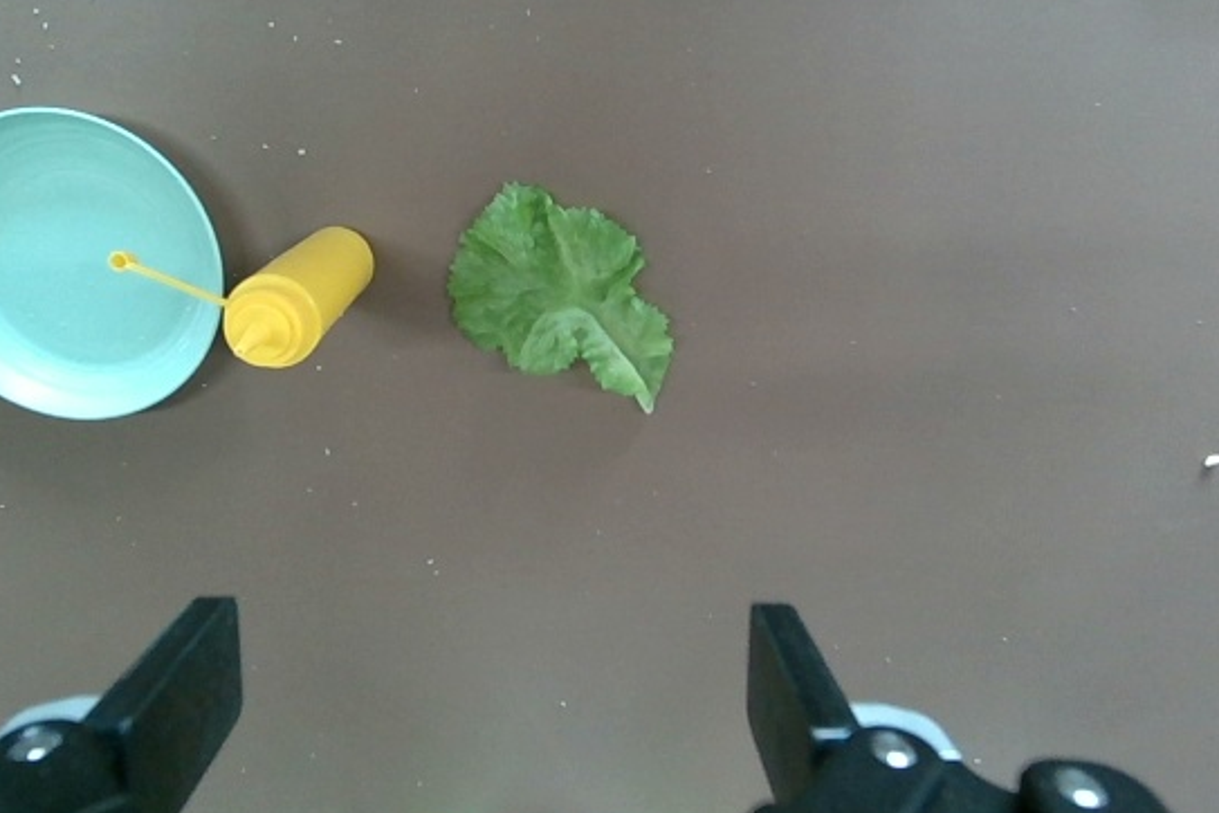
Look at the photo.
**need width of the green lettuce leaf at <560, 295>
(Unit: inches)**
5.8 in

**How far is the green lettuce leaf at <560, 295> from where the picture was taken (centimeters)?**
55.6 cm

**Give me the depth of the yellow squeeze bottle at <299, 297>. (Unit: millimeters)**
421 mm

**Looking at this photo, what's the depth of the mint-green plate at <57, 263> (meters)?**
0.559 m

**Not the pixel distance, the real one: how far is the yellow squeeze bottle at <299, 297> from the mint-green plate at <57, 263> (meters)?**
0.244 m

